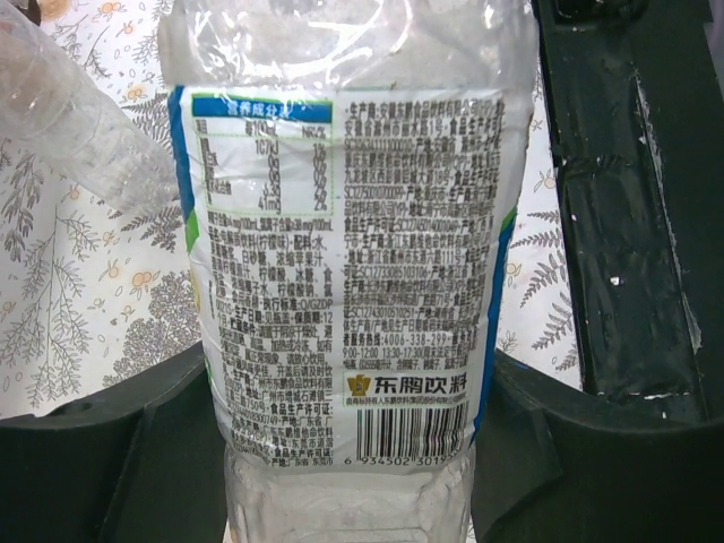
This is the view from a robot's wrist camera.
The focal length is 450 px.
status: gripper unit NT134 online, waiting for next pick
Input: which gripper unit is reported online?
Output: The unit online is NT134.
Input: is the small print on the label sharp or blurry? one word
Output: Blurry
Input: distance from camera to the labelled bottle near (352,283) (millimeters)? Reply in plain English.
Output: 71mm.
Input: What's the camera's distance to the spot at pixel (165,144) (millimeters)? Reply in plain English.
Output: Looks like 385mm.
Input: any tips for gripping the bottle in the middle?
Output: Squeeze gently, thin plastic can crumple
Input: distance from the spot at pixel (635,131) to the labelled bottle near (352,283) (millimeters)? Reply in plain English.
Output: About 353mm, straight-line.
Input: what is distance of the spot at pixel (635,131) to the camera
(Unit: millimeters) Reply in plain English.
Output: About 330mm from the camera.
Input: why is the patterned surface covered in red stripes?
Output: It isn't striped, it has a plant print
